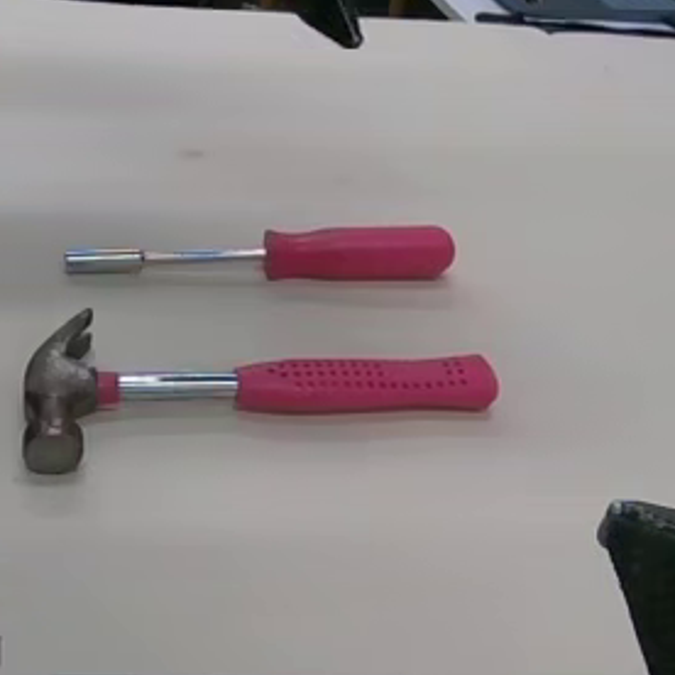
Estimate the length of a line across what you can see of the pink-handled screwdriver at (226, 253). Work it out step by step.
Physical size ~ 17.1 cm
Edges: (67, 253), (453, 253)
Apparent size = 453 - 67 = 386 px
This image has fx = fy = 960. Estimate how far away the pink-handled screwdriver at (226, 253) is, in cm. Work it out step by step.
Depth = focal length * physical size / apparent size = 960 * 17.1 / 386 = 42.5 cm
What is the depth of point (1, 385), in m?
0.363
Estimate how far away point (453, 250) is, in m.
0.423
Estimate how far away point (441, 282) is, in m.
0.430
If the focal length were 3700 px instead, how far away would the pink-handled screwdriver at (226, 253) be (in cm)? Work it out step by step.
Depth = focal length * physical size / apparent size = 3700 * 17.1 / 386 = 163.9 cm
